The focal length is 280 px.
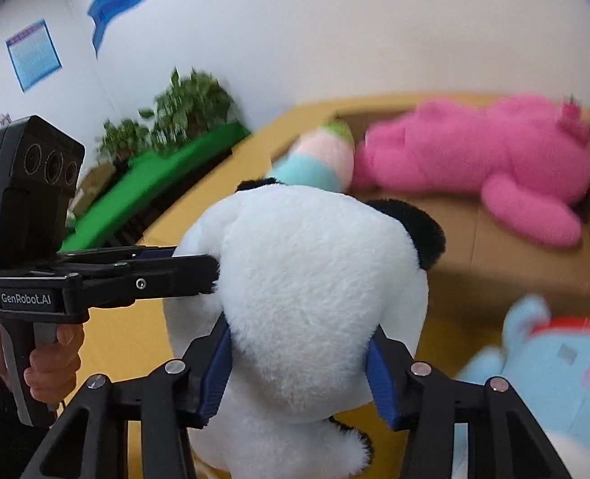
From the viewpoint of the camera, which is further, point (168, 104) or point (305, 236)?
point (168, 104)

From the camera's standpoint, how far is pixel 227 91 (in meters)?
1.157

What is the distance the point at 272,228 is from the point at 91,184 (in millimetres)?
1605

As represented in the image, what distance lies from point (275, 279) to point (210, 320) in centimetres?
4.2

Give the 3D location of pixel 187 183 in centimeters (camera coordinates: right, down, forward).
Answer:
(-48.0, -24.9, 116.4)

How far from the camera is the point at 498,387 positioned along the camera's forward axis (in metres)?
0.056

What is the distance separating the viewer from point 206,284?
0.114m

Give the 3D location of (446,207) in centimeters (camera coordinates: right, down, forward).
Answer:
(19.6, -4.1, 32.2)

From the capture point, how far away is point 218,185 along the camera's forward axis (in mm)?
650

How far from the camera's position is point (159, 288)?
0.350 feet

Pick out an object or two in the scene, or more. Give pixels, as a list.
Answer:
- light blue toy [567, 373]

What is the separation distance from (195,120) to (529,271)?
1299 millimetres

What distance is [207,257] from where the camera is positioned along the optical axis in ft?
0.380

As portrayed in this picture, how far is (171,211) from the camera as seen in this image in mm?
641

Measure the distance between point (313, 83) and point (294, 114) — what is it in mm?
165

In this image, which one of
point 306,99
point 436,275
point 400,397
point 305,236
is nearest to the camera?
point 400,397

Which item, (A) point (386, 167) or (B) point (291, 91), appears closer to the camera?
(A) point (386, 167)

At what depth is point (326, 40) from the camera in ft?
2.550
